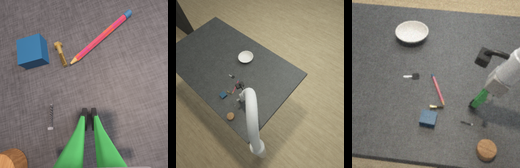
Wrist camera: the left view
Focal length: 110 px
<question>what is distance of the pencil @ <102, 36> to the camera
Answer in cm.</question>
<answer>approximately 17.9 cm</answer>
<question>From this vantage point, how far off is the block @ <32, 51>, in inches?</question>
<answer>approximately 7.3 in</answer>
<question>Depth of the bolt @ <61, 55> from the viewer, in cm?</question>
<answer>approximately 18.7 cm</answer>
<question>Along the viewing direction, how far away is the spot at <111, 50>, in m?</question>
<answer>approximately 0.181 m</answer>
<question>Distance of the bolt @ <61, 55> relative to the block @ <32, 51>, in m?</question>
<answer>approximately 0.045 m</answer>
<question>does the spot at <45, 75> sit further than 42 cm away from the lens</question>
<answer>no</answer>
